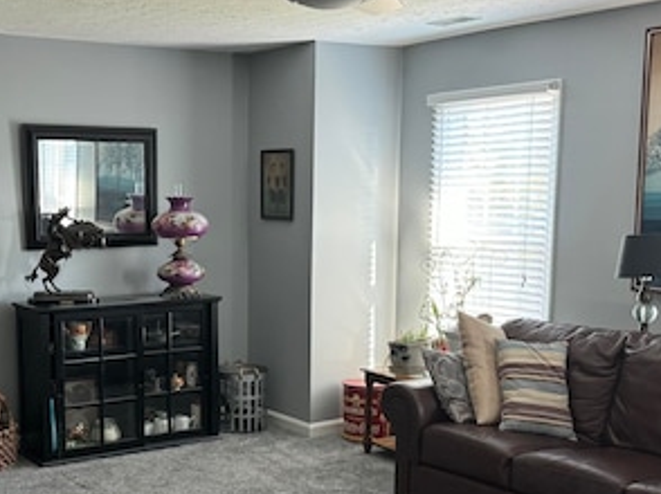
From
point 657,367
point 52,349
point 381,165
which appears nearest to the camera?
point 657,367

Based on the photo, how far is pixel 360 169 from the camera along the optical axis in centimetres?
632

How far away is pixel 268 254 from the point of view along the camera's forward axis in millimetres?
6502

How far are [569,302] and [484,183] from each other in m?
0.93

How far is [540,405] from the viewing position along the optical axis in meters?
4.40

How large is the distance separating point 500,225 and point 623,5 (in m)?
1.36

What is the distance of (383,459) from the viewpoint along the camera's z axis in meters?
5.68

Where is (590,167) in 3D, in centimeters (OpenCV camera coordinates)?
(136, -41, 540)

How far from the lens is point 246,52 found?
6525 mm

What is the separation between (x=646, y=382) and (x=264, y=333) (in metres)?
2.89

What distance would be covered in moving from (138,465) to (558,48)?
328cm

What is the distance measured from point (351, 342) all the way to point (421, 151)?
4.26 ft

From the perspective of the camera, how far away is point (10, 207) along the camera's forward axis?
570 centimetres

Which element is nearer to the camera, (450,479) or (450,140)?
(450,479)

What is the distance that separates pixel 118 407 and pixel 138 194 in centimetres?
141

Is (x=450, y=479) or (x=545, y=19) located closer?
(x=450, y=479)

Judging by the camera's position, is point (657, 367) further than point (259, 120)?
No

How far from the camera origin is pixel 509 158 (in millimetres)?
5858

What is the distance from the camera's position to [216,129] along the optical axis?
6.55 meters

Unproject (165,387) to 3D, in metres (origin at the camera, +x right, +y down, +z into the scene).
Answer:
(-1.03, 0.87, 5.92)

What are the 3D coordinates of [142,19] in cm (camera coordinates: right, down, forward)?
(-100, -120, 518)

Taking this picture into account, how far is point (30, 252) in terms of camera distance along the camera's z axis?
579 cm

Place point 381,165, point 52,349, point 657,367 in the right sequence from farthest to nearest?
point 381,165 → point 52,349 → point 657,367
